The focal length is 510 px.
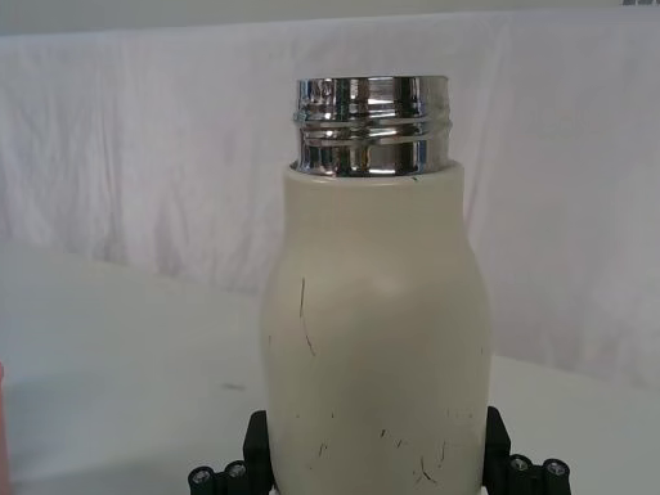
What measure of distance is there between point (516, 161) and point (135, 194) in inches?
20.49

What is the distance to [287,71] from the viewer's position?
56.8 centimetres

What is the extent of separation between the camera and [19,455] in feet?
1.07

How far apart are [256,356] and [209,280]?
0.26 metres

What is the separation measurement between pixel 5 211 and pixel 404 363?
96.5 centimetres

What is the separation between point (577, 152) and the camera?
1.435ft

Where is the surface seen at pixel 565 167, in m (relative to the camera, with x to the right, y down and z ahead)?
(0.212, -0.072, 0.445)

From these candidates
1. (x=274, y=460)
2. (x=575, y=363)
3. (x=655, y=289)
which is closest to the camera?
(x=274, y=460)

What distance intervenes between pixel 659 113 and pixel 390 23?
0.26 metres

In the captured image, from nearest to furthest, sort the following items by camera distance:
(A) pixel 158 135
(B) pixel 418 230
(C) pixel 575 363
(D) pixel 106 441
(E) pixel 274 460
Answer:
(B) pixel 418 230
(E) pixel 274 460
(D) pixel 106 441
(C) pixel 575 363
(A) pixel 158 135

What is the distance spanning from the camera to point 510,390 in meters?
0.40

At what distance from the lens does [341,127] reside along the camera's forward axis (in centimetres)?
11.7

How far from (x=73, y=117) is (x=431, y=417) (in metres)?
0.78

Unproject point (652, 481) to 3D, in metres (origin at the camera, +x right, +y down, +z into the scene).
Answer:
(0.198, 0.144, 0.294)

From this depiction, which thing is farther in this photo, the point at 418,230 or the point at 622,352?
the point at 622,352

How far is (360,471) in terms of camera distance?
5.11 inches

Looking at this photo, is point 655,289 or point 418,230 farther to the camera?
point 655,289

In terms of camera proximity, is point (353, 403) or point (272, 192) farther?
point (272, 192)

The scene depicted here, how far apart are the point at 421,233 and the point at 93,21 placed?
1.08 meters

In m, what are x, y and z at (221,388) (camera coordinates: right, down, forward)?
(-0.086, 0.113, 0.405)

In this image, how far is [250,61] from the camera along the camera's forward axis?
1.938ft

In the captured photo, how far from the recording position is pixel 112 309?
56.8 cm

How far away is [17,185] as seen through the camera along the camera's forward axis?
33.80 inches
